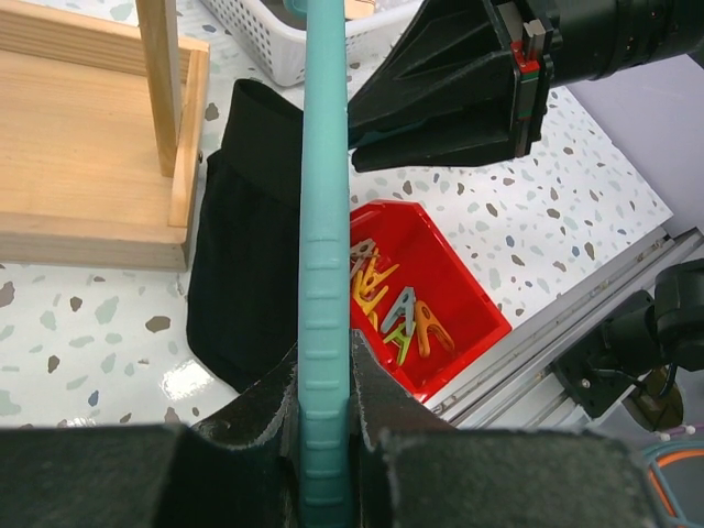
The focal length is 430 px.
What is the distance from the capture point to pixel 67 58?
0.42 meters

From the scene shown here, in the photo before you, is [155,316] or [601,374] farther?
[601,374]

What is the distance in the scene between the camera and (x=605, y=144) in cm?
67.4

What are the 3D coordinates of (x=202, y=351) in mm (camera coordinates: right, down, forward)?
(-125, 67, 342)

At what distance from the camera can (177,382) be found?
34.0cm

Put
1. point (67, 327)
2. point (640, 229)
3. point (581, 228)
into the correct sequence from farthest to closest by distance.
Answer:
1. point (640, 229)
2. point (581, 228)
3. point (67, 327)

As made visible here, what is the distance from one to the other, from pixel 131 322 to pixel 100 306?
0.03m

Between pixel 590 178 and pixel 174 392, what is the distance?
1.989 feet

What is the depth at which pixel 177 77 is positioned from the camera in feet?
1.08

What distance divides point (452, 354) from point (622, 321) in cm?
20.6

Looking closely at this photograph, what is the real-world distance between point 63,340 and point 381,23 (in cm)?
42.8

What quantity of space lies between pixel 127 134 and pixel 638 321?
1.801ft

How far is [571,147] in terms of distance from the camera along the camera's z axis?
641mm

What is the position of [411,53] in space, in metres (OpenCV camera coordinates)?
(0.026, -0.103, 0.206)

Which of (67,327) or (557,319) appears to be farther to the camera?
(557,319)

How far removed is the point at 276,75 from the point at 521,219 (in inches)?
13.56

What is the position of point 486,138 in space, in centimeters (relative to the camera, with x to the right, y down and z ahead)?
(6.4, -6.5, 21.6)

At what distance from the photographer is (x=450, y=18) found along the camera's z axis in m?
0.21

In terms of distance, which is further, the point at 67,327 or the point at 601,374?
the point at 601,374

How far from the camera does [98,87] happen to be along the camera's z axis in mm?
425

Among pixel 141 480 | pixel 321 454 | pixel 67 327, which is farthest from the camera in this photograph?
pixel 67 327

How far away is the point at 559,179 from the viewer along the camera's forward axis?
600 mm

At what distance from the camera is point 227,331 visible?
320 mm
